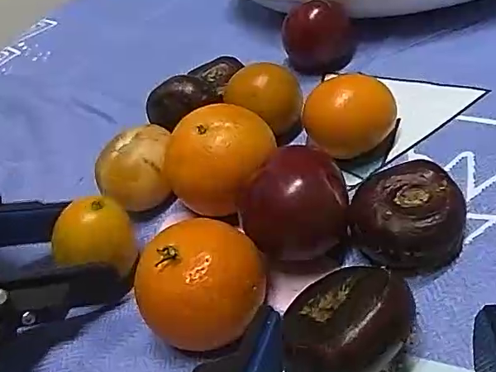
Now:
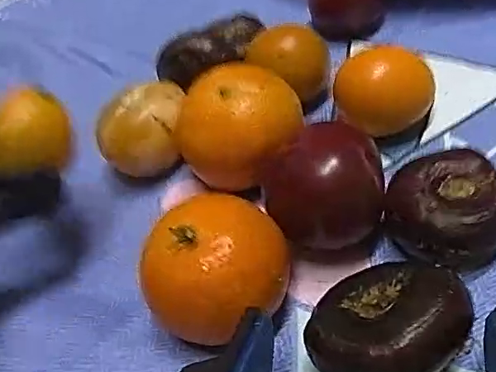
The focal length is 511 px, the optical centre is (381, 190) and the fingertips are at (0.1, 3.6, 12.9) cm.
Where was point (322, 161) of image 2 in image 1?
[288, 184]
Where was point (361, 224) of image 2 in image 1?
[327, 236]
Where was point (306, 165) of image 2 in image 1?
[275, 188]
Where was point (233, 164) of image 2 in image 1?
[213, 193]
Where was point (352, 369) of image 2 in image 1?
[317, 367]
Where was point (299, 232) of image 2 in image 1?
[273, 247]
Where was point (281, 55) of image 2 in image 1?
[254, 93]
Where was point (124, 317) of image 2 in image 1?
[124, 332]
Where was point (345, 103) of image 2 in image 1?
[314, 131]
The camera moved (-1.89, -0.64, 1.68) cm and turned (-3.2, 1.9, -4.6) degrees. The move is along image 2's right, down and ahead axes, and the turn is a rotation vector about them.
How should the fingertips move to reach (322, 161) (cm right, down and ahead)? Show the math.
Same point in image 1: (288, 184)
Lens distortion: small
Without the rotation = (288, 184) rotated by (3.2, -1.9, 4.6) degrees = (272, 147)
Parallax in x = 272 - 322 = -50 px
Pixels from centre = 272 - 381 = -109 px
Depth = (focal length · move right - pixels from centre · move ahead) / parallax = (511 · (-1.89) - (-109) · 1.68) / (-50) = (-965.79 - (-183.12)) / (-50) = -782.67 / (-50) = 15.7 cm
Right of the camera = (x - centre x) · depth / focal length = (322 - 381) · 15.7 / 511 = -1.8 cm
Down from the camera = (y - centre y) · depth / focal length = (161 - 190) · 15.7 / 511 = -0.9 cm
From the fingertips = (right, down, depth) - fingertips = (-1.8, -0.9, 15.7) - (0.1, 3.6, 12.9) = (-1.9, -4.5, 2.8) cm
Between the fingers? no
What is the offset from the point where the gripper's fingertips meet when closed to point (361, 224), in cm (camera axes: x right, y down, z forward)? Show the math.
Same point in image 1: (327, 236)
Lens distortion: small
Without the rotation = (327, 236) rotated by (3.2, -1.9, 4.6) degrees = (308, 202)
Parallax in x = 308 - 361 = -53 px
Pixels from centre = 308 - 381 = -73 px
Depth = (focal length · move right - pixels from centre · move ahead) / parallax = (511 · (-1.89) - (-73) · 1.68) / (-53) = (-965.79 - (-122.64)) / (-53) = -843.15 / (-53) = 15.9 cm
Right of the camera = (x - centre x) · depth / focal length = (361 - 381) · 15.9 / 511 = -0.6 cm
Down from the camera = (y - centre y) · depth / focal length = (224 - 190) · 15.9 / 511 = 1.1 cm
From the fingertips = (right, down, depth) - fingertips = (-0.6, 1.1, 15.9) - (0.1, 3.6, 12.9) = (-0.7, -2.5, 3.0) cm
Between the fingers? no
